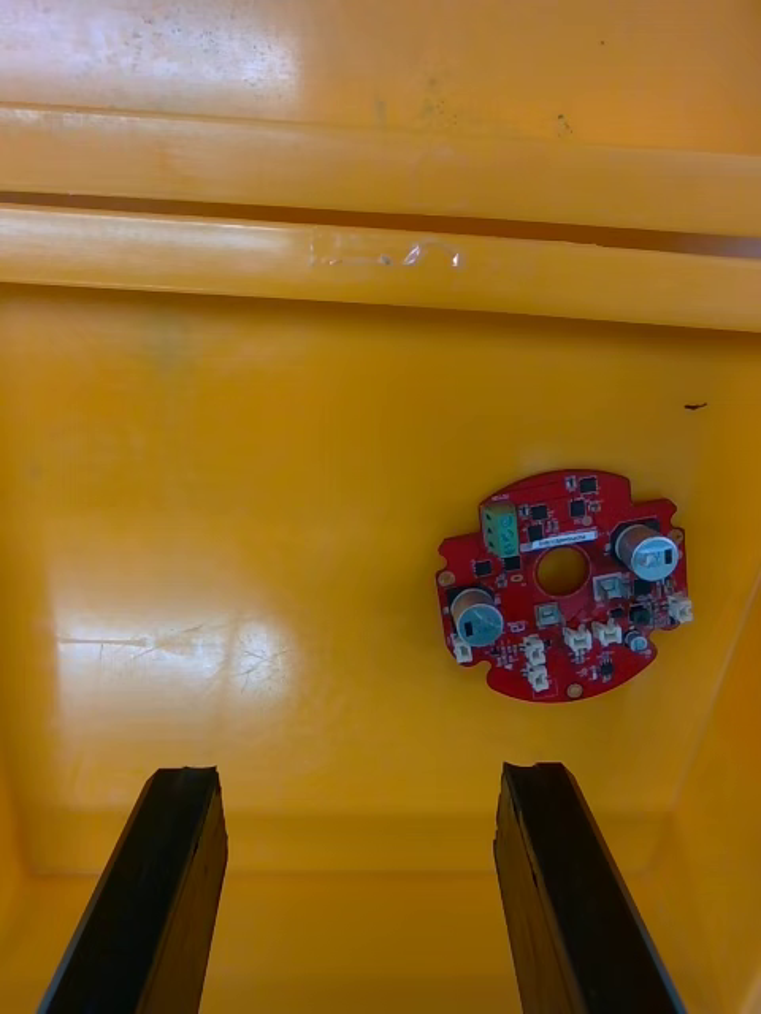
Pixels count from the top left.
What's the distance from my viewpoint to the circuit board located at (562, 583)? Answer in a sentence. It's roughly 23.2 centimeters from the lens.
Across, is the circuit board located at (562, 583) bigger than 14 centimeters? No.
